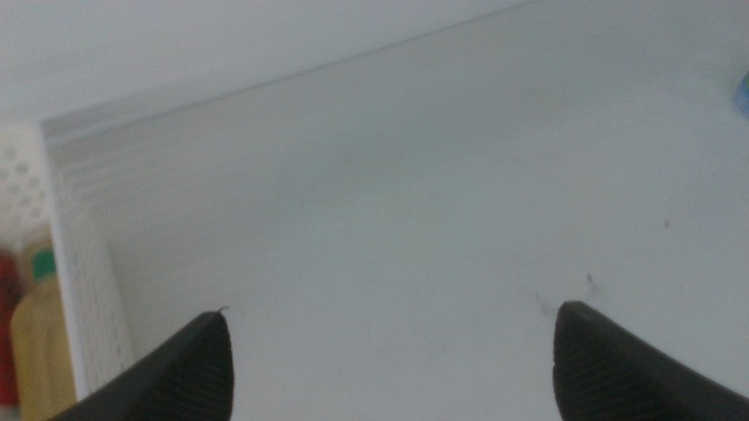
The lateral shift required before the jaws line up with the bottle at pixel 38,323 is 24.1 cm to the left.
For the fingertips to be even with the bottle at pixel 38,323, the arm must advance 22.2 cm.
